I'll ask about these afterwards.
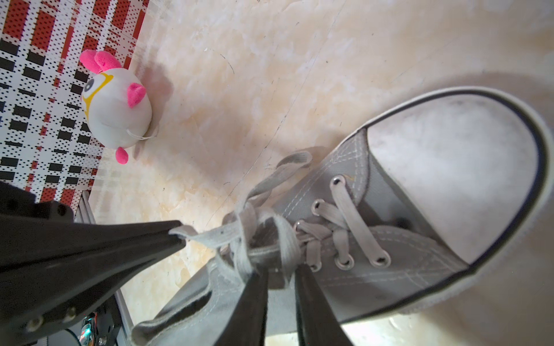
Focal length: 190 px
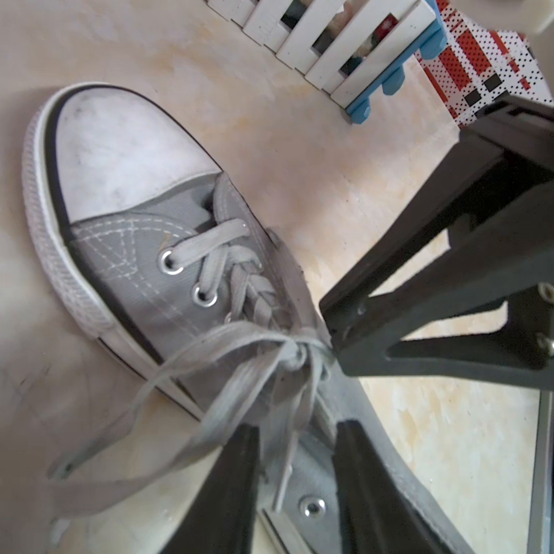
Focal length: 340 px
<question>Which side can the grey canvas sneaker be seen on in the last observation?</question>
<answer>left</answer>
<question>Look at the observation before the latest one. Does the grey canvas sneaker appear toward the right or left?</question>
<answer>right</answer>
